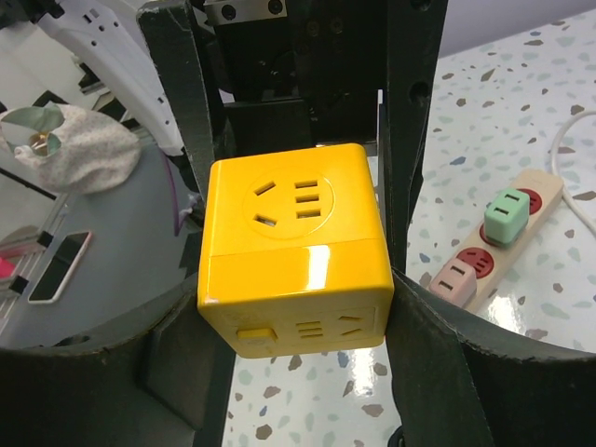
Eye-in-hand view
**Question:** Which direction should the yellow cube adapter be pushed, toward the camera or away from the camera, so it ends up the same distance from the lens as the beige power strip?
A) away from the camera
B) toward the camera
**Answer:** A

**Question:** Project the centers of the green plug and the yellow cube adapter onto the image's horizontal axis. Which end of the resulting interval, left or right, comes from the yellow cube adapter?
A) right
B) left
**Answer:** B

**Question:** Swinging the camera right or left: which one points it more at the green plug?
A) right
B) left
**Answer:** A

**Question:** Would a block dropped immediately to the image-left of the yellow cube adapter crowd the space between the yellow cube adapter and the beige power strip?
A) yes
B) no
**Answer:** B

**Question:** If the image is split into two equal columns numbered 0 and 1 from the left, which holds the beige power strip, column 0 or column 1?
A) column 1
B) column 0
**Answer:** A

